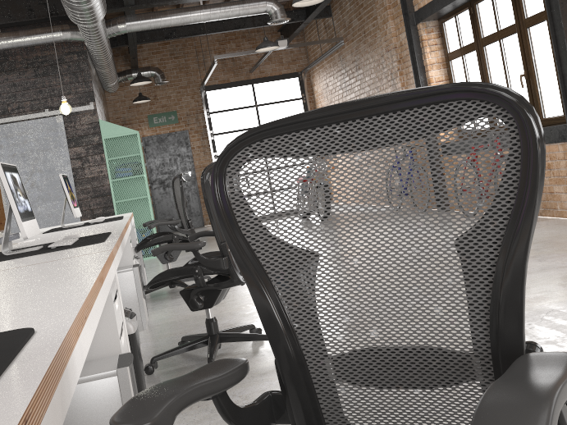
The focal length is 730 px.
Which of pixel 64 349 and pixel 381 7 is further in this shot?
pixel 381 7

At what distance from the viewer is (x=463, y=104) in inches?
45.2

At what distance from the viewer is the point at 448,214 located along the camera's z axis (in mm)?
1167

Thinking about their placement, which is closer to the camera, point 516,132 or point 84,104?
point 516,132

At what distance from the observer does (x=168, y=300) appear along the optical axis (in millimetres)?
6415

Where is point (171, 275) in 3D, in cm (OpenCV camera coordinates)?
(-60, 33, 387)

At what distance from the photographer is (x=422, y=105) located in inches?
46.5

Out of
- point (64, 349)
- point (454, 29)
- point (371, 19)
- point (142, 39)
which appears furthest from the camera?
point (142, 39)

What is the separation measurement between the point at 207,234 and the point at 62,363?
3148 mm

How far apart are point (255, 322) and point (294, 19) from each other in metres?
9.48

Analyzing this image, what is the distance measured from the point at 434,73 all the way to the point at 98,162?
15.9 ft

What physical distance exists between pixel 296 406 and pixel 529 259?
445 centimetres

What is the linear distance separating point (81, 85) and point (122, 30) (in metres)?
1.07

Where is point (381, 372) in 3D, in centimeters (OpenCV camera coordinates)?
(17, 27, 127)

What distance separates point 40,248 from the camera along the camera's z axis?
155 inches

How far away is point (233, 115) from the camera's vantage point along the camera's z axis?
616 inches

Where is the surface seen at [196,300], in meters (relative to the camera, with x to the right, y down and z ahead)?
(-0.47, 0.47, 3.93)

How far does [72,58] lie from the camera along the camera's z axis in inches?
399

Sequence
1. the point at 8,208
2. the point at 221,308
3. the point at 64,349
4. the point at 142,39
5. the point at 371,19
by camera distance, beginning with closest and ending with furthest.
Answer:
the point at 64,349 → the point at 8,208 → the point at 221,308 → the point at 371,19 → the point at 142,39

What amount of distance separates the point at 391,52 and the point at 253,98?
5.52 m

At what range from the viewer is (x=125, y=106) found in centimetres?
1522

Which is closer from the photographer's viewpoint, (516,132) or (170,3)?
(516,132)

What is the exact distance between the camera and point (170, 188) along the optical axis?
50.5 ft
